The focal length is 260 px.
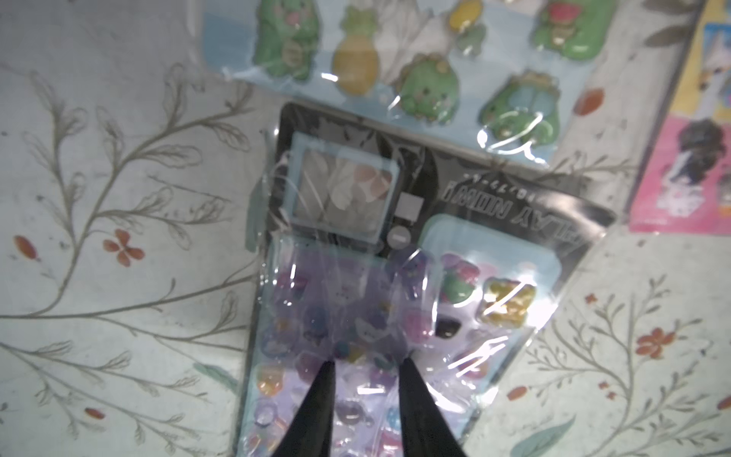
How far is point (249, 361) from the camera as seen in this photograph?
0.096 metres

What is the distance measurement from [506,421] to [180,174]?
0.472 feet

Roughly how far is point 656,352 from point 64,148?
20.1cm

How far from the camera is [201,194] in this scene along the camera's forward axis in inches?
3.02

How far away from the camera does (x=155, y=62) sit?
66mm

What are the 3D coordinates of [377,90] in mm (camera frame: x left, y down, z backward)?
(-3, -33, -66)

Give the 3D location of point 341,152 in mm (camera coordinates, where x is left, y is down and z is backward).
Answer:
(6, -19, -69)

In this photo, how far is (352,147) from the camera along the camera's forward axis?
0.069 m

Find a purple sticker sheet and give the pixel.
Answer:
(355,317)

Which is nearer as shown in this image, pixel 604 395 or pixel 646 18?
pixel 646 18

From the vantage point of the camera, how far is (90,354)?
0.098m

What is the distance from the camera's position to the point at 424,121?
0.224ft

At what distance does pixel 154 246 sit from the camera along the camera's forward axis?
0.271 feet

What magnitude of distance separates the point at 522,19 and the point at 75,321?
166 millimetres

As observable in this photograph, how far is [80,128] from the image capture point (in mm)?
72

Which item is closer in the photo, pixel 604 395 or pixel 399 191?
pixel 399 191

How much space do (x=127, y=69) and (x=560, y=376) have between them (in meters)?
0.165
